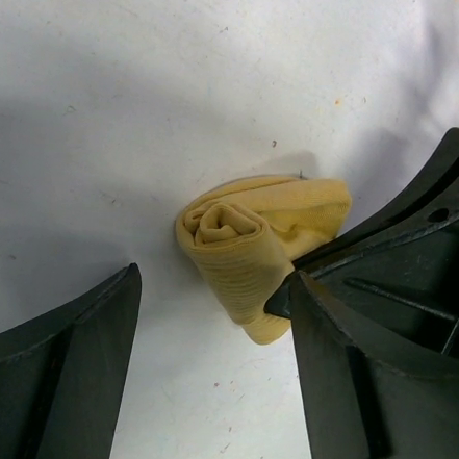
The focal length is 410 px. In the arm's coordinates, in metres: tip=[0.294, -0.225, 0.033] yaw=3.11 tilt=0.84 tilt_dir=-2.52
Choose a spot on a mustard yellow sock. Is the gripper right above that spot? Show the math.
Mustard yellow sock: pixel (245, 231)
Spot straight below the gripper: (201, 270)
Offset right in the picture: about 0.016 m
Offset up in the picture: about 0.013 m
Picture right, in the arm's axes = (cos(yaw), sin(yaw)) = (cos(3.11), sin(3.11)) = (-1.000, 0.032)
Picture up, in the arm's axes = (-sin(yaw), cos(yaw)) = (-0.032, -1.000)
Move = offset right * picture right + offset up * picture up = 0.016 * (-1.000, 0.032) + 0.013 * (-0.032, -1.000) = (-0.016, -0.012) m
Target = tip + move = (0.294, -0.225) + (-0.016, -0.012) = (0.278, -0.237) m
Distance to move = sqrt((-0.016)^2 + (-0.012)^2) = 0.02000 m
Lined up (within 0.02 m)? 0.02000 >= 0.02, so no
